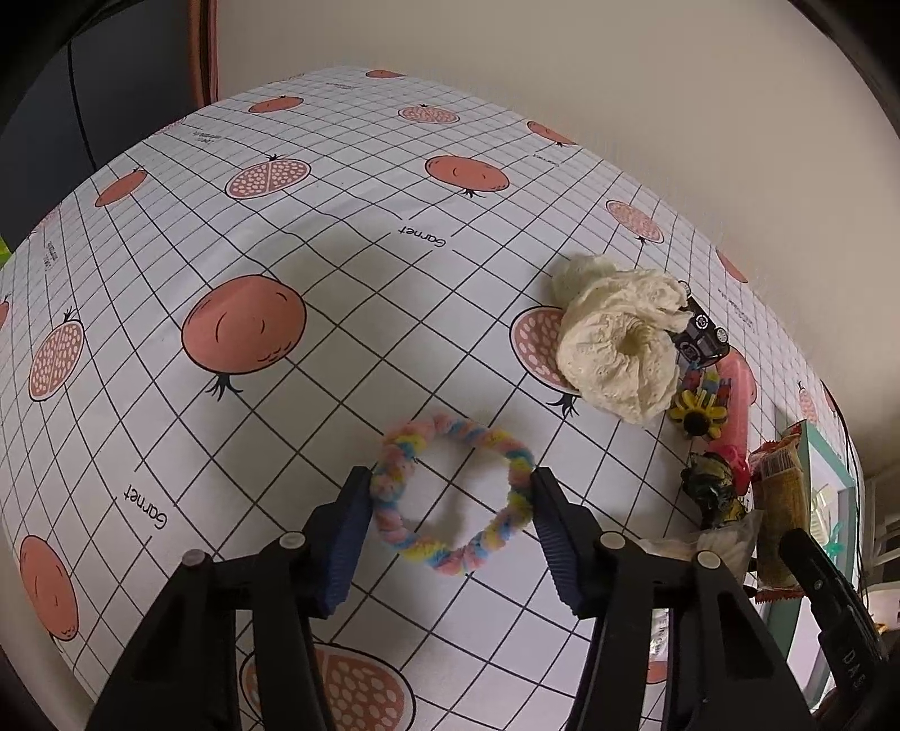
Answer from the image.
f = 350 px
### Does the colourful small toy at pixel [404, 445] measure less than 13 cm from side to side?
Yes

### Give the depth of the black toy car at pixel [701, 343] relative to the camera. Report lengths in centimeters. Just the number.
19.1

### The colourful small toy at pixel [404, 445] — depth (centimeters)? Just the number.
12.5

